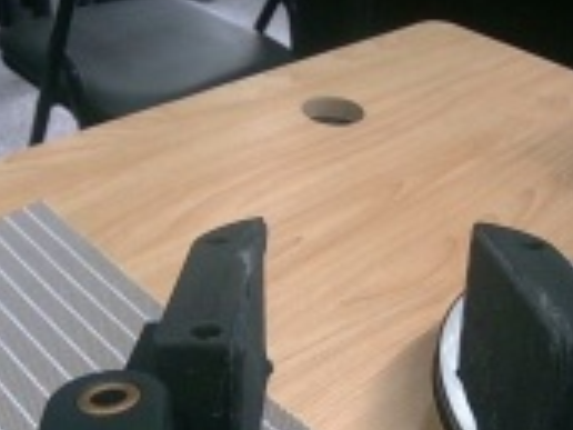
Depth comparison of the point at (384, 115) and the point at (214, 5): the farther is the point at (214, 5).
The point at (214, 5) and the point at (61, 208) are 2273 millimetres apart.
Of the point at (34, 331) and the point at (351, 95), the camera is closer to the point at (34, 331).
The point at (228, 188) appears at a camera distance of 475 millimetres.
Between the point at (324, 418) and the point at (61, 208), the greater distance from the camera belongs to the point at (61, 208).
